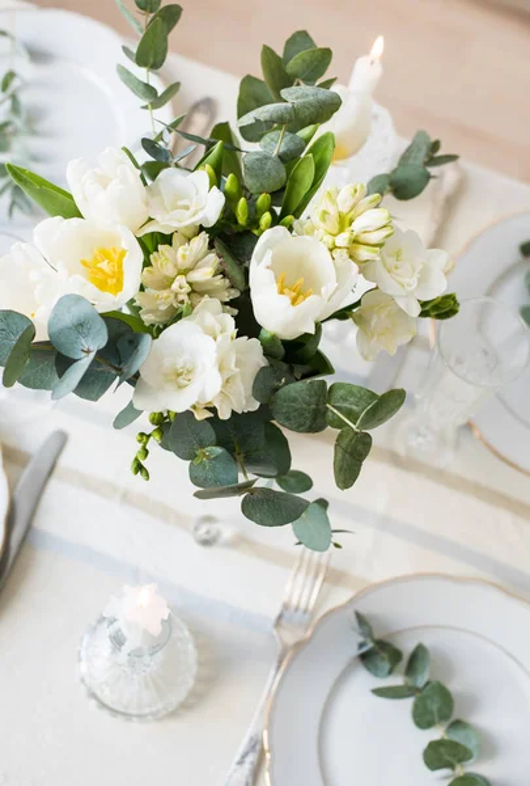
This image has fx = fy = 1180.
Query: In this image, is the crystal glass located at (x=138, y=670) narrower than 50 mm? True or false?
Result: false
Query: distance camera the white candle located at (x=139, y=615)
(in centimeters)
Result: Estimated at 80.5 cm.
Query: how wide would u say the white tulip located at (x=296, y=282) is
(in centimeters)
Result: Probably around 6.0 cm.
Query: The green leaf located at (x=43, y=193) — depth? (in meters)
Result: Looks like 0.669 m.
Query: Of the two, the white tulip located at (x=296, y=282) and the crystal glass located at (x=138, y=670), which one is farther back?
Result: The crystal glass is deeper.
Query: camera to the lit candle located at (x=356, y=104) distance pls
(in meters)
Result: Roughly 0.891 m from the viewpoint.
